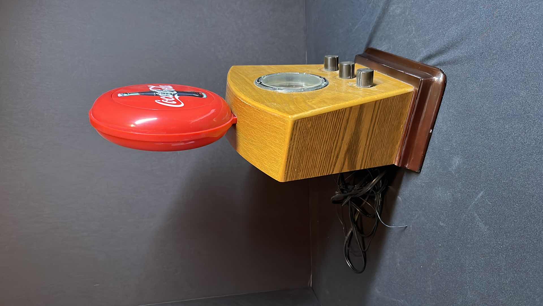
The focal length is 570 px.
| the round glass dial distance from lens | 620 millimetres |
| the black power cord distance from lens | 668 millimetres |
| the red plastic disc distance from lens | 528 millimetres |
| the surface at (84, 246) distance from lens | 903 millimetres |
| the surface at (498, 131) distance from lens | 477 millimetres |
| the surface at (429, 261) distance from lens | 575 millimetres |
